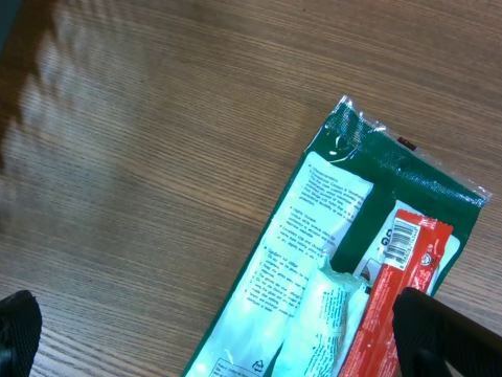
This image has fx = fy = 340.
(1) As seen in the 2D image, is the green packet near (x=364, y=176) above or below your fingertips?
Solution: above
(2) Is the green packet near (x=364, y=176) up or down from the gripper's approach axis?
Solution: down
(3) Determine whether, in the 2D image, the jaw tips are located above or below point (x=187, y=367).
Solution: above
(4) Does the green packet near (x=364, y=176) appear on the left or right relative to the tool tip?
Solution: right
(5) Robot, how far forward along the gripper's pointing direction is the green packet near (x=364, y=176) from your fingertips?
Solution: 15.4 centimeters
